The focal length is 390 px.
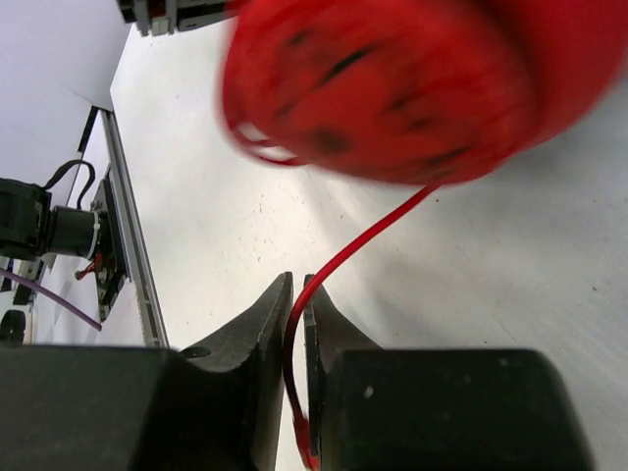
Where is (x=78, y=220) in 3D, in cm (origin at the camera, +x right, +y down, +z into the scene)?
(-30.0, -2.7, 48.6)

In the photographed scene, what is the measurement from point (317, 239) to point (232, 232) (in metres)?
0.091

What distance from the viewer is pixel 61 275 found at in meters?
0.726

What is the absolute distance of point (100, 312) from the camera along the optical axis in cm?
48.2

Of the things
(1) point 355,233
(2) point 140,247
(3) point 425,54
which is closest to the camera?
(3) point 425,54

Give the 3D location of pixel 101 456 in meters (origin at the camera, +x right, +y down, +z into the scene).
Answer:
(-0.016, 0.016, 0.028)

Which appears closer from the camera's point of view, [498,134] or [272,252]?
[498,134]

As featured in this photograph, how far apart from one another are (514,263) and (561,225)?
1.9 cm

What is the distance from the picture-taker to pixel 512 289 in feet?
0.421

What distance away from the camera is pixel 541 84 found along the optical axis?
0.075 metres

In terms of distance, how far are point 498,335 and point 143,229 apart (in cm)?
37.9

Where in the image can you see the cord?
[373, 231]

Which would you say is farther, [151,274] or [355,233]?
[151,274]

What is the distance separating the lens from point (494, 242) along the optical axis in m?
0.136

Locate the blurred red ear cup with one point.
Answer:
(392,88)

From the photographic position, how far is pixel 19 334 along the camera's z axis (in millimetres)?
828

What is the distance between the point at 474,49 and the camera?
6.7cm

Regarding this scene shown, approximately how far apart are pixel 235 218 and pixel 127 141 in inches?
13.53

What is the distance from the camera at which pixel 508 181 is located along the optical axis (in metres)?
0.135
